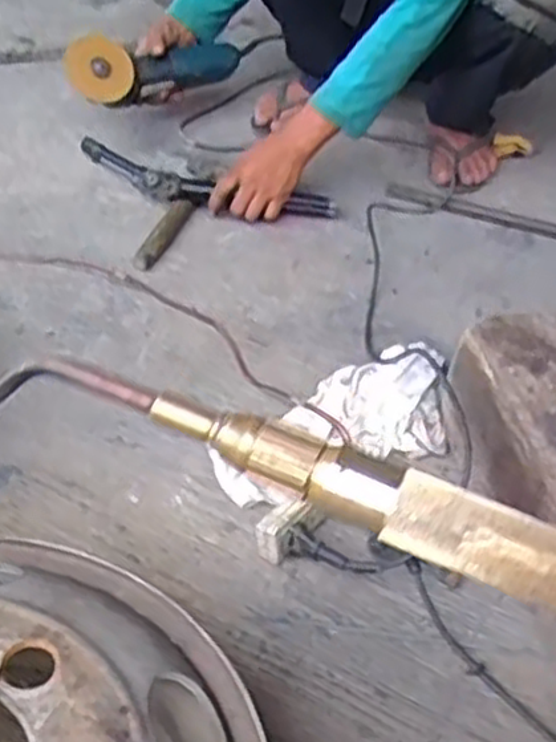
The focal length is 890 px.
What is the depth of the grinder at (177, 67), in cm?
138.4
